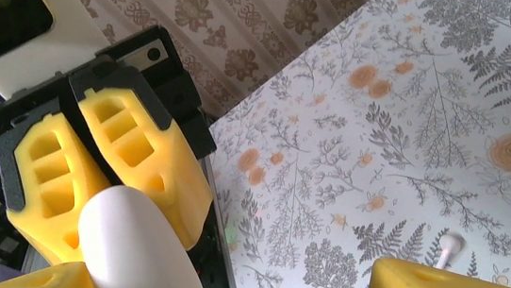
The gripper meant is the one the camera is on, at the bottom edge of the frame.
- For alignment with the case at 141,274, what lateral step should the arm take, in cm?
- Left by 2.0 centimetres.
